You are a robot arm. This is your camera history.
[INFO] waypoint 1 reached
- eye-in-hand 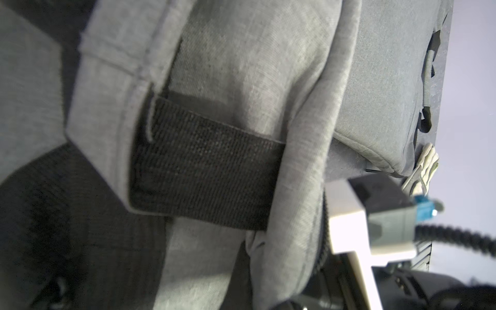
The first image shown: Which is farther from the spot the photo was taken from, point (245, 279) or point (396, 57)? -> point (396, 57)
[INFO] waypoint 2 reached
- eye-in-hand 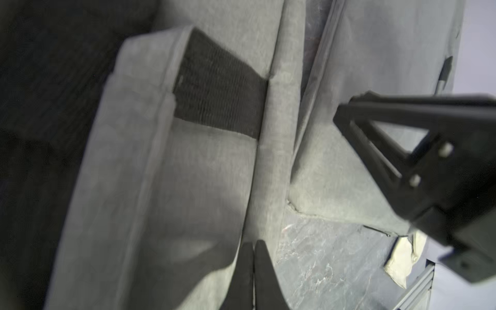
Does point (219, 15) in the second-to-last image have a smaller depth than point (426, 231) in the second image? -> yes
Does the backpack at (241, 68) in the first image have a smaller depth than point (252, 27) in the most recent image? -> yes
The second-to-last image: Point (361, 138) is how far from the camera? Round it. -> roughly 0.25 m
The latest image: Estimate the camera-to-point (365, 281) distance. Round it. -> roughly 0.33 m
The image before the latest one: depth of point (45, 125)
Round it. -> roughly 0.06 m
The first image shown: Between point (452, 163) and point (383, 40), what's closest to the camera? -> point (383, 40)
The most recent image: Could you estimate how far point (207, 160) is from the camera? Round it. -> roughly 0.09 m
